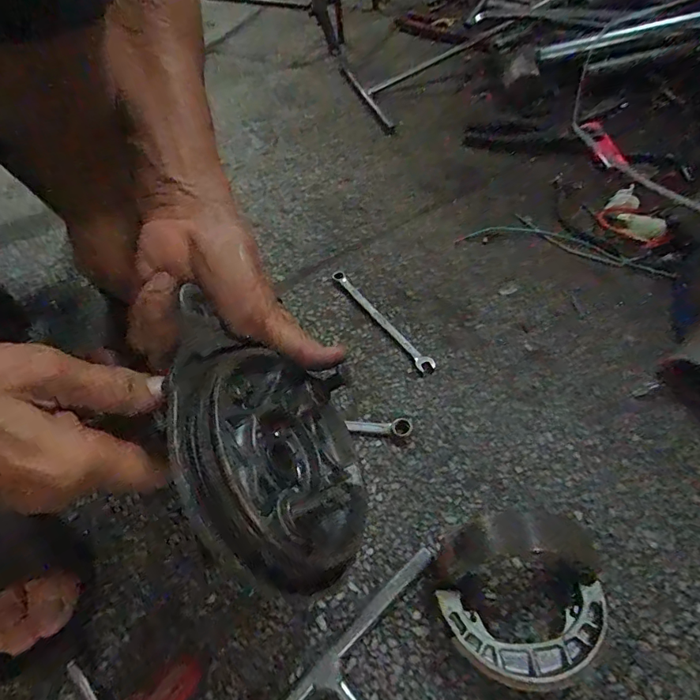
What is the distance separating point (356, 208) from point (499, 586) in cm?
38.6

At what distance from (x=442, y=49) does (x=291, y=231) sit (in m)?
0.490

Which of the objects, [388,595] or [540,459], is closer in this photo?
[388,595]

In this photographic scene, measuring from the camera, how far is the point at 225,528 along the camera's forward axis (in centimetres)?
31.1

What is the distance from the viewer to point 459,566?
303 millimetres

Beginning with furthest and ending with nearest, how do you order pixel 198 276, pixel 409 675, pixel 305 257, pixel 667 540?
pixel 305 257
pixel 667 540
pixel 409 675
pixel 198 276

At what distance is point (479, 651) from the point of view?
264mm

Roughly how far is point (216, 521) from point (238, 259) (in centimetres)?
18.4

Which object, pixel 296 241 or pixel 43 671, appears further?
pixel 296 241

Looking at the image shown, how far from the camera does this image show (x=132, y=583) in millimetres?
300

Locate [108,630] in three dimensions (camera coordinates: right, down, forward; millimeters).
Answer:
(-154, 179, 286)

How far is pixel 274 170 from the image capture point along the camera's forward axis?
561 mm

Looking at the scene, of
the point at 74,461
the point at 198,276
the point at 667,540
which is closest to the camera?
the point at 74,461

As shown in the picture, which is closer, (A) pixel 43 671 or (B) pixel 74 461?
(B) pixel 74 461

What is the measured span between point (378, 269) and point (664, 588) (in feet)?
1.100

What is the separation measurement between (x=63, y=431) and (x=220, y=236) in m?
0.124

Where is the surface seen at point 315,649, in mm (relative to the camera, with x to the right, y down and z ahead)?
(-21, 185, 277)

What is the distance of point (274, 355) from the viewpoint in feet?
0.819

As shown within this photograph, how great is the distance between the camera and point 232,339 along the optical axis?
0.803 ft

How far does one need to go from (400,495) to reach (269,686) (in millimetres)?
142

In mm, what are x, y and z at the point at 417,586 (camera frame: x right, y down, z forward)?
(45, 156, 296)

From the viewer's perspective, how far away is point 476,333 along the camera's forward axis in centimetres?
40.6

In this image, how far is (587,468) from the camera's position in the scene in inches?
13.31
